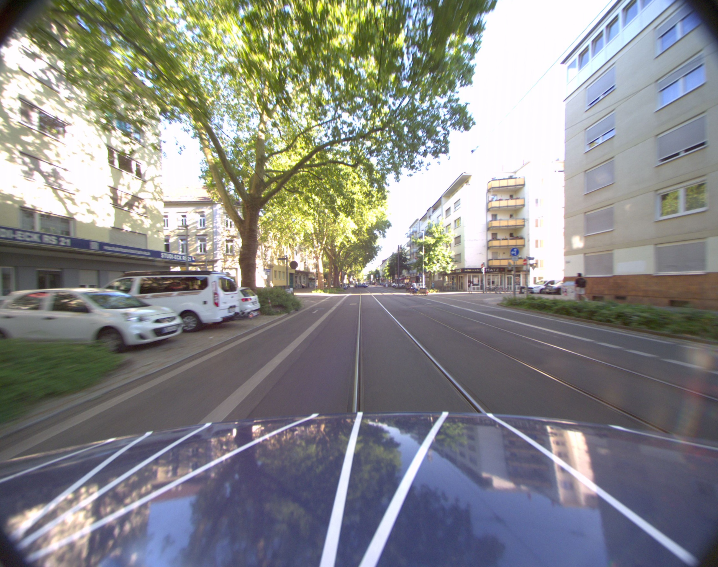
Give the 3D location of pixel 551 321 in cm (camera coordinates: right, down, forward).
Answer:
(813, 150, 1074)

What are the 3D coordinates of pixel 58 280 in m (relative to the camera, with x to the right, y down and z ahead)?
(-17.00, -0.34, 14.18)

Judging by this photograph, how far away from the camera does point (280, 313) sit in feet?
44.1

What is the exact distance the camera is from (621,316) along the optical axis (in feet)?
29.4

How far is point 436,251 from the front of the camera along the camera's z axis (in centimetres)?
3458

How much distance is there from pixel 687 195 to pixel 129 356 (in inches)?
894

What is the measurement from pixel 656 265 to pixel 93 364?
2171 centimetres

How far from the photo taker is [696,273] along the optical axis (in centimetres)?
1137

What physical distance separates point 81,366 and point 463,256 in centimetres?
3888

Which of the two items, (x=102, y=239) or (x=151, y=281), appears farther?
(x=102, y=239)

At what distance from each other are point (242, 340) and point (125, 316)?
9.84ft

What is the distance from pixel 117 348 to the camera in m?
5.63

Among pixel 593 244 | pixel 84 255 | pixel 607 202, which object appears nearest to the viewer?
pixel 84 255

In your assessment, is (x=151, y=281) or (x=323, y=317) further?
(x=323, y=317)

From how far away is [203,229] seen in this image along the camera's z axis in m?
34.6

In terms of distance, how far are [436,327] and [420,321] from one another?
4.49ft

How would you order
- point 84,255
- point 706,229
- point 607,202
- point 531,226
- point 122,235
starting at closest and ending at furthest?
point 706,229 → point 84,255 → point 607,202 → point 122,235 → point 531,226

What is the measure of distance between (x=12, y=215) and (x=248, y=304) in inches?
506

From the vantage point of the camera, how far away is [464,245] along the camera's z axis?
36542 millimetres

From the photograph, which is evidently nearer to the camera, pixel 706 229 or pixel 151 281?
pixel 151 281

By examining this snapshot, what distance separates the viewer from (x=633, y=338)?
25.7 feet

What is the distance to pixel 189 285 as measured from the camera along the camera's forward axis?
8359mm

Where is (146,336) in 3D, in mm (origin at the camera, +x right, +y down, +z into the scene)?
(-5037, 1180, 5929)
